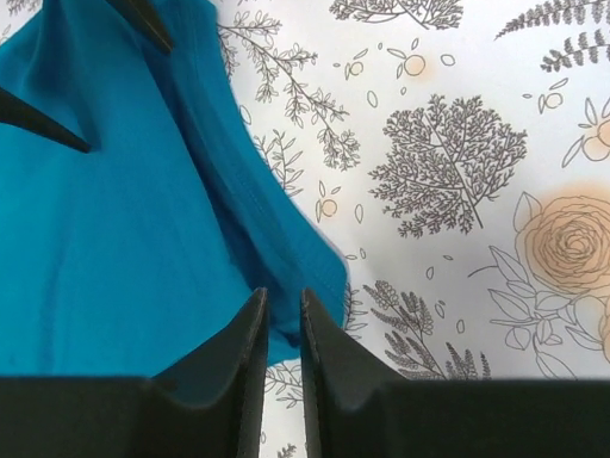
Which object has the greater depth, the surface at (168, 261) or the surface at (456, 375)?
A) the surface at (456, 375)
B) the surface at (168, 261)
B) the surface at (168, 261)

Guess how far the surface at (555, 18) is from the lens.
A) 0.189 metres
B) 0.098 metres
A) 0.189 metres

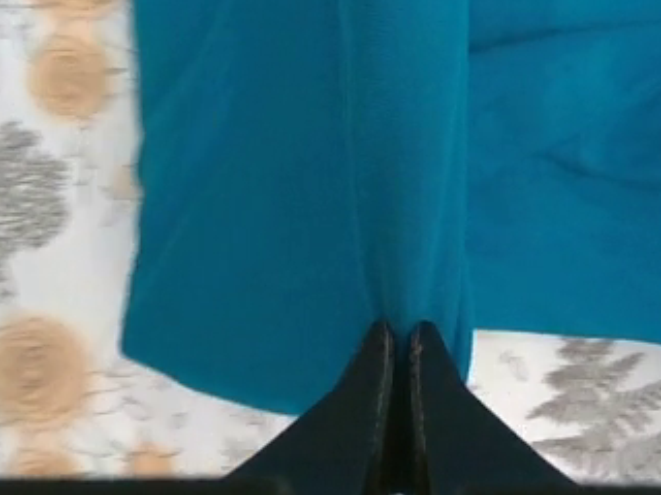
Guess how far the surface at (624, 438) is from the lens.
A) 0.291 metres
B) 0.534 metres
A) 0.291 metres

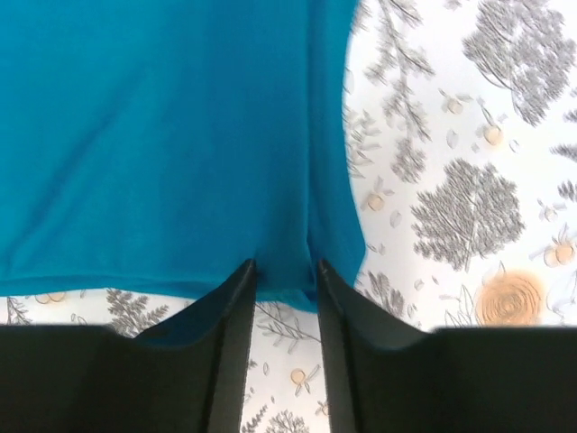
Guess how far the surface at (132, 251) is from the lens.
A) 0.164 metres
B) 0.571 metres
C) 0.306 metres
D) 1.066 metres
A) 0.164 metres

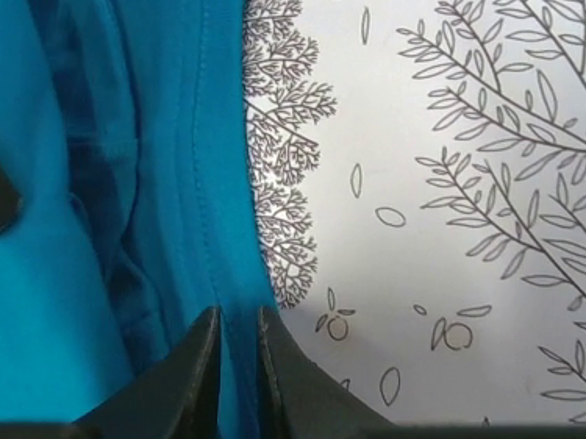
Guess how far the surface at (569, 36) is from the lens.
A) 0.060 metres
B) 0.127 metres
B) 0.127 metres

